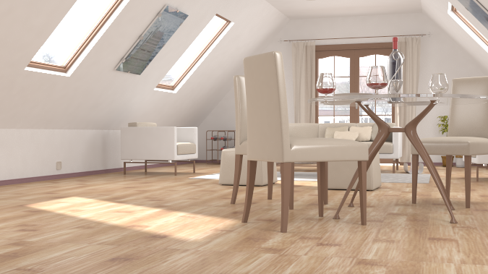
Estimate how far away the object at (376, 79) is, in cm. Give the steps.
Edge pixels: (375, 65), (375, 93)
Physical size ≈ 17.3 cm
Size in the image = 93 - 65 = 28 px
Focal length ≈ 640 px
Distance from the camera = focal length * physical size / size in the image = 640 * 17.3 / 28 = 395.4 cm
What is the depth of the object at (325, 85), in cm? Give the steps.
Edge pixels: (325, 72), (325, 95)
Physical size ≈ 15.9 cm
Size in the image = 95 - 72 = 23 px
Distance from the camera = focal length * physical size / size in the image = 640 * 15.9 / 23 = 442.4 cm
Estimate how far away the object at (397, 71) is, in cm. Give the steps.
Edge pixels: (396, 49), (393, 93)
Physical size ≈ 29.8 cm
Size in the image = sqrt((396 - 393)^2 + (93 - 49)^2) = 44 px
Distance from the camera = focal length * physical size / size in the image = 640 * 29.8 / 44 = 433.5 cm
